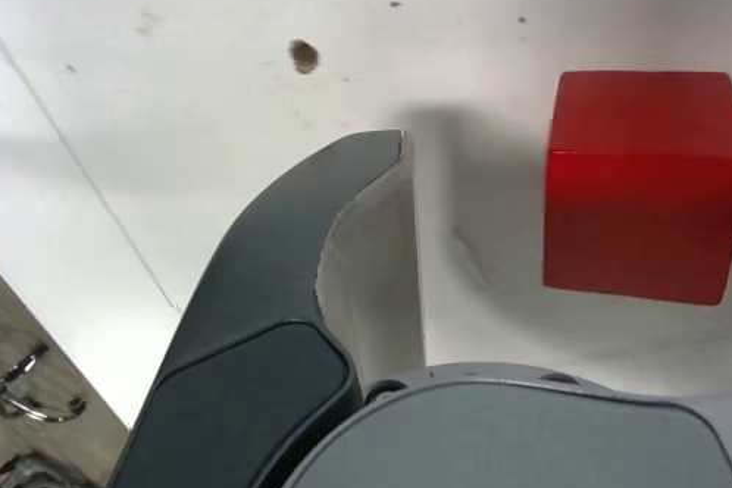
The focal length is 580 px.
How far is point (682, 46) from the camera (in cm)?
13.7
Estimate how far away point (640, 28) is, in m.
0.138
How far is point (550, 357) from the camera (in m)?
0.215
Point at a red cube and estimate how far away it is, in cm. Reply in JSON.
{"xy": [651, 168], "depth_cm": 11.5}
